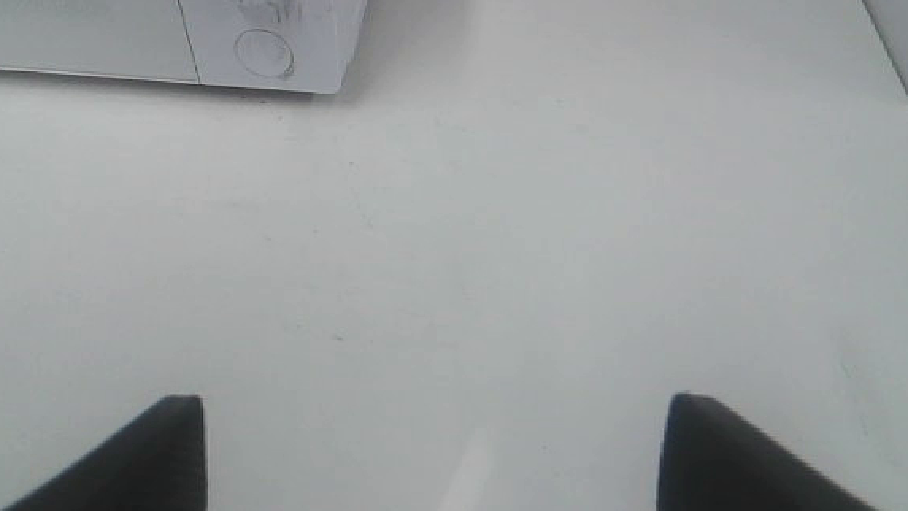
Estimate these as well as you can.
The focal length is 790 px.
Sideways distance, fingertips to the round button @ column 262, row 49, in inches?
My estimate is 4.0 inches left.
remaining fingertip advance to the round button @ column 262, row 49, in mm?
About 408 millimeters.
